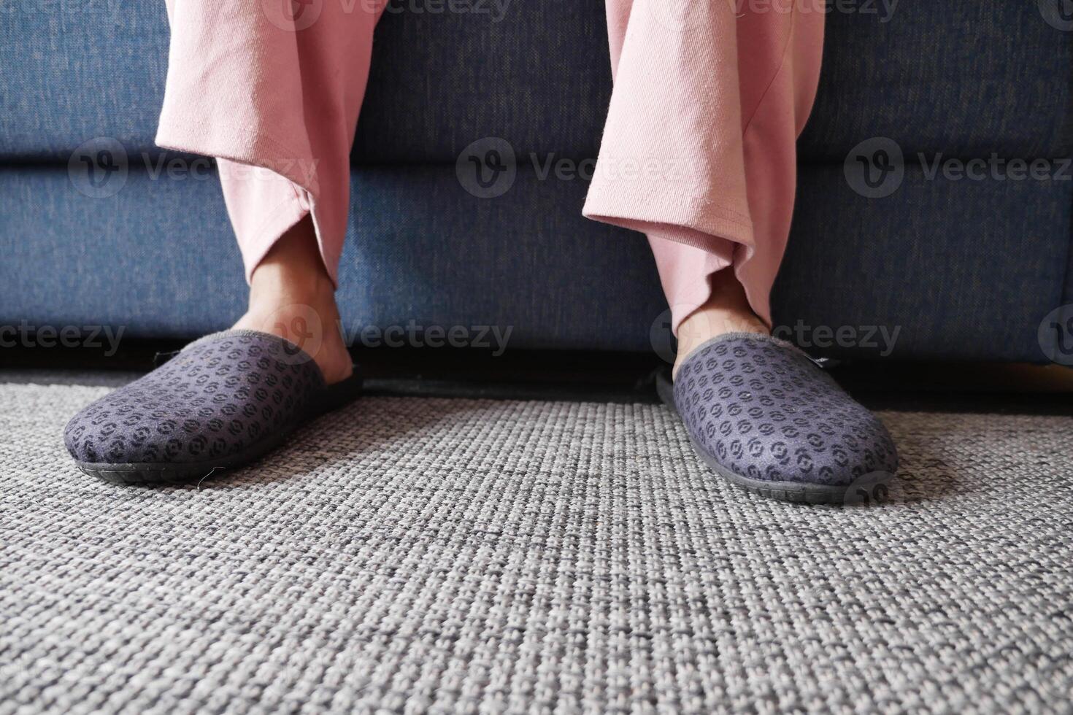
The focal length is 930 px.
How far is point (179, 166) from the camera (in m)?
1.020
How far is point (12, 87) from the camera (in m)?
0.991
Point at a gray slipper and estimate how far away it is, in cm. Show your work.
Location: (203, 409)
Edge pixels: (68, 450), (360, 377)
Span in the image = √((360 − 68)² + (450 − 377)²) = 301 px
True span ≈ 23.0 cm
Depth = focal length × true span / span in the image = 930 × 23.0 / 301 = 71.1 cm
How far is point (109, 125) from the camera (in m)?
0.991
